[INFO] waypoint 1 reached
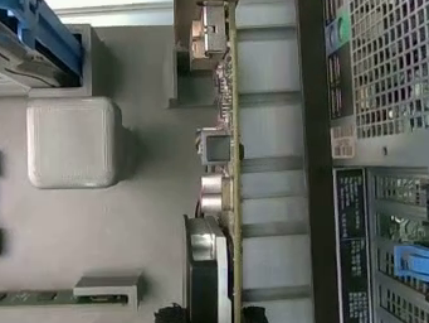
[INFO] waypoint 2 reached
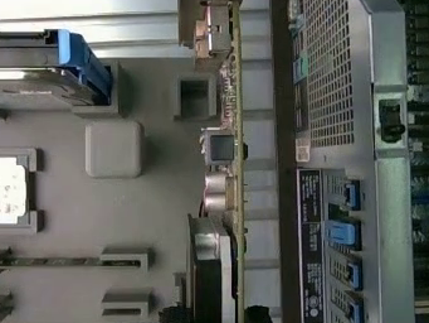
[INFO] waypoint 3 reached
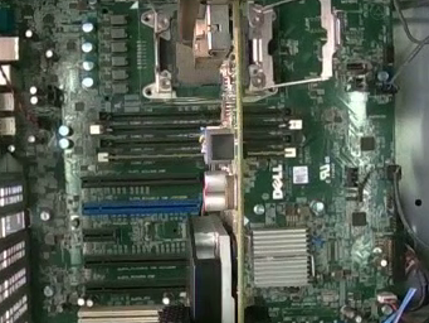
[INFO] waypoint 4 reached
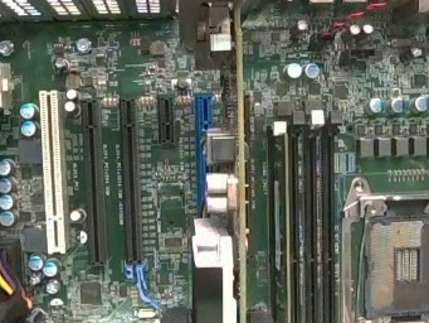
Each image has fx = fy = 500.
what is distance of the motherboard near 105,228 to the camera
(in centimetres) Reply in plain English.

In this image, the depth of the motherboard near 105,228 is roughly 27.1cm.

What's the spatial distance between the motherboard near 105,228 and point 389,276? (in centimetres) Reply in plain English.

In the real scene, the motherboard near 105,228 and point 389,276 are separated by 16.5cm, point to point.

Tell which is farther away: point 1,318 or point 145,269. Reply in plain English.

Comparing point 1,318 with point 145,269, the object at greater depth is point 145,269.

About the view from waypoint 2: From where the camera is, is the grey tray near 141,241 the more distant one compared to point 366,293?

Yes

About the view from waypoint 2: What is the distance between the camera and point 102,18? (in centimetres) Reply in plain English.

The depth at point 102,18 is 39.2cm.

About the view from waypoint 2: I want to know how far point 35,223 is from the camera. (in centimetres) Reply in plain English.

As far as I can tell, point 35,223 is 37.1cm from the camera.

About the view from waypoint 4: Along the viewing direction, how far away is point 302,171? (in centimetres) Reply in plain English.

The estimated depth of point 302,171 from the camera is 28.2cm.

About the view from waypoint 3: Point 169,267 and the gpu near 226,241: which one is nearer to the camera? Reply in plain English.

Between point 169,267 and the gpu near 226,241, the lens is nearest to the gpu near 226,241.

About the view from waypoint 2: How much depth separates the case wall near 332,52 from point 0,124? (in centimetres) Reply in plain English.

Behind the case wall near 332,52, at a greater camera distance, sits point 0,124, by 9.2cm.

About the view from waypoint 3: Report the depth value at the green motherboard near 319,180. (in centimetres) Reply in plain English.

The z-distance from the camera to the green motherboard near 319,180 is 39.0cm.

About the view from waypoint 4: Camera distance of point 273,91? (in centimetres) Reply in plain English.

The camera is separated from point 273,91 by 28.0cm.

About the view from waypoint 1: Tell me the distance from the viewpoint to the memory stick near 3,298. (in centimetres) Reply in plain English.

As far as I can tell, the memory stick near 3,298 is 27.6cm from the camera.

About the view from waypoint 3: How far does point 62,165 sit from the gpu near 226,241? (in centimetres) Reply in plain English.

distance from the gpu near 226,241 to point 62,165 is roughly 26.6cm

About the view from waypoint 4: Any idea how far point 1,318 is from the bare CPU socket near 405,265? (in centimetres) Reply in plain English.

From point 1,318 to the bare CPU socket near 405,265 it is 22.1cm.

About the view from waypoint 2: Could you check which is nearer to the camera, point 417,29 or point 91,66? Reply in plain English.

Comparing point 417,29 and point 91,66, the smaller distance from the camera belongs to point 91,66.

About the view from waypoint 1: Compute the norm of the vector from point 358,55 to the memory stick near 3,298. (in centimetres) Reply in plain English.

The distance separating point 358,55 and the memory stick near 3,298 is roughly 23.3cm.

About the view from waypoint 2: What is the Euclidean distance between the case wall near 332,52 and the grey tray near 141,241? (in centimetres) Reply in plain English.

The case wall near 332,52 and the grey tray near 141,241 are 20.4cm apart.

